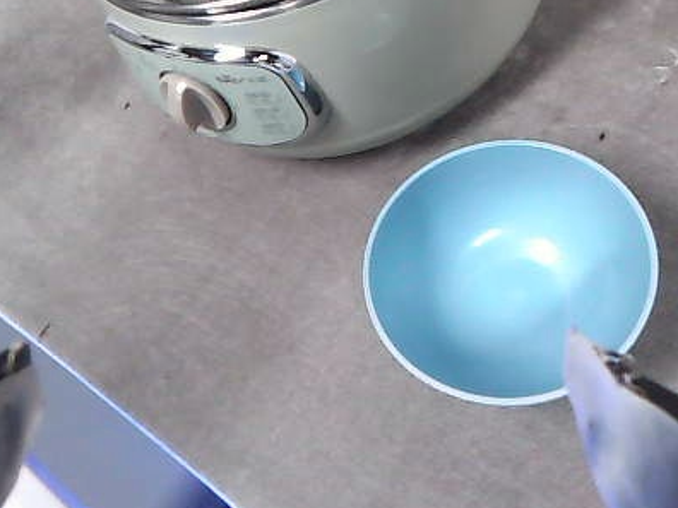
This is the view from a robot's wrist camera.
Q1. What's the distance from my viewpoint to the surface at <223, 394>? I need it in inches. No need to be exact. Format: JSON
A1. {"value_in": 16}

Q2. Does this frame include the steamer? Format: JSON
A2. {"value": true}

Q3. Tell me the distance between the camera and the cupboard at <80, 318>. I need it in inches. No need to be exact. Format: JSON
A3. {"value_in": null}

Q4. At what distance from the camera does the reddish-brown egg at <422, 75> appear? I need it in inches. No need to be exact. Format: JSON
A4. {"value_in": null}

